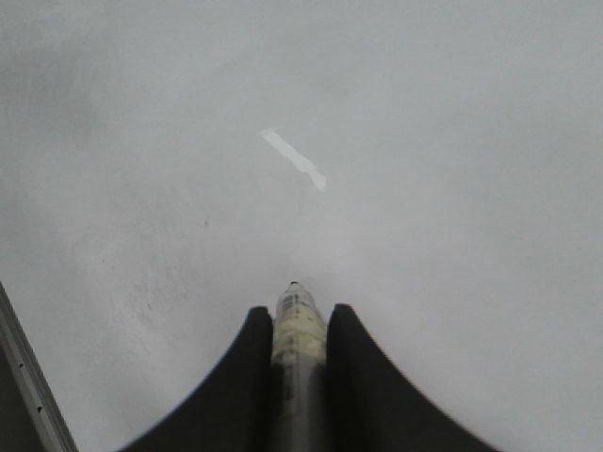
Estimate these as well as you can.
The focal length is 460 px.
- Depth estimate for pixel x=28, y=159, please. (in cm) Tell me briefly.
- Looks like 32.0cm.
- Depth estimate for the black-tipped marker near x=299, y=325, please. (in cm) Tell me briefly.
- Looks like 10.1cm.
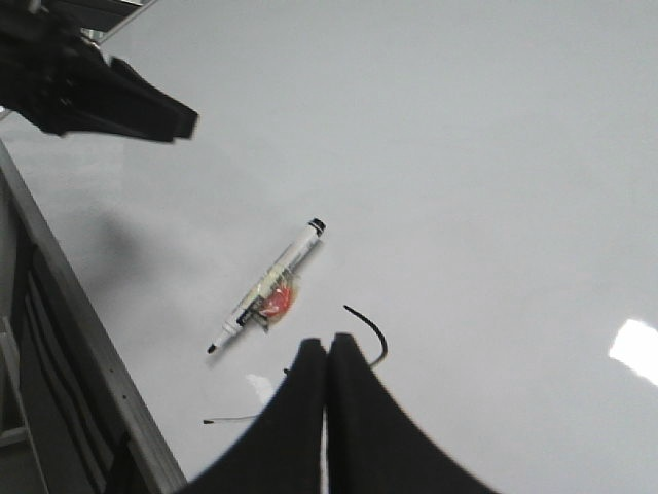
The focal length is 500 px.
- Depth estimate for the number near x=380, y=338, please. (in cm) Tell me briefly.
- Looks like 37.0cm.
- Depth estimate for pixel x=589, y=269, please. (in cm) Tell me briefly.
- Looks like 34.4cm.
